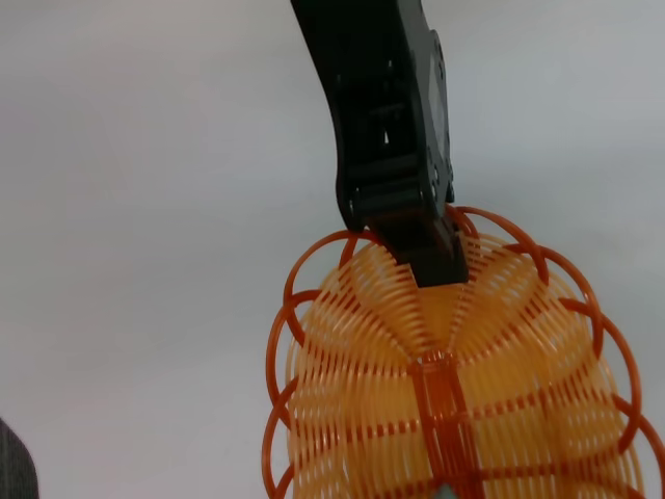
In the actual world, point column 257, row 102 is how far from point column 111, row 452, in cm?

23.3 centimeters

Estimate the depth separation of point column 257, row 102 relative to point column 132, row 477. Report lengths in cm.

7.0 centimeters

In this photo, does point column 217, row 99 lie less than 20 centimeters from the point the shot was taken from?

nope

How far does point column 258, row 164 lie from the point of view of this shot, in cm?

41.2 centimeters

